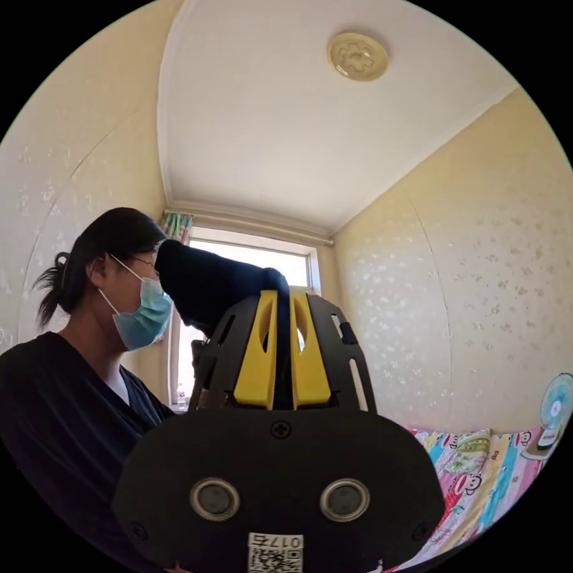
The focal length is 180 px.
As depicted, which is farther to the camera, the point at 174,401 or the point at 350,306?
the point at 350,306

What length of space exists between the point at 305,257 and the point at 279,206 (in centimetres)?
83.8

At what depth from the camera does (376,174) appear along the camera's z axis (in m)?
1.546

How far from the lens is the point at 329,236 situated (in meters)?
2.551

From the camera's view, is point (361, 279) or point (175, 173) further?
point (361, 279)

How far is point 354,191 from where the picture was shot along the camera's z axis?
71.27 inches

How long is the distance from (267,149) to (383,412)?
281.4 centimetres

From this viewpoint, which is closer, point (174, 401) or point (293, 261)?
point (174, 401)

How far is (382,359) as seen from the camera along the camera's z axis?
5.314ft

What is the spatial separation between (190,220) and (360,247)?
6.615 ft

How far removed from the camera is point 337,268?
2.456m

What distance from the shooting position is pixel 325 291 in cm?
228.3

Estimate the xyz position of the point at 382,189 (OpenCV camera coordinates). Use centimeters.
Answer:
(112.5, -113.4, 173.0)

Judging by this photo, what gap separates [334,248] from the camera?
8.373 ft

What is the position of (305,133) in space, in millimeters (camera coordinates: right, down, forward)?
(176, -1287, 1172)

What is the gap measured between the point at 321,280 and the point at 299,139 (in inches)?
64.40

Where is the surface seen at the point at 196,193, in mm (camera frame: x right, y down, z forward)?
(-1023, -1081, 1718)

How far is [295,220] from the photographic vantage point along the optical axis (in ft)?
7.544

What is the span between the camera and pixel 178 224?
1575mm

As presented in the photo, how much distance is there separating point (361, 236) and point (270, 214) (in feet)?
3.895

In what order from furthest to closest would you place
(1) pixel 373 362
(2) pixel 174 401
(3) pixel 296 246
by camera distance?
1. (3) pixel 296 246
2. (1) pixel 373 362
3. (2) pixel 174 401

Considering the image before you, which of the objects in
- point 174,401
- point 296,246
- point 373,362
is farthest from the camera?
point 296,246

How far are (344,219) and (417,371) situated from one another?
79.12 inches
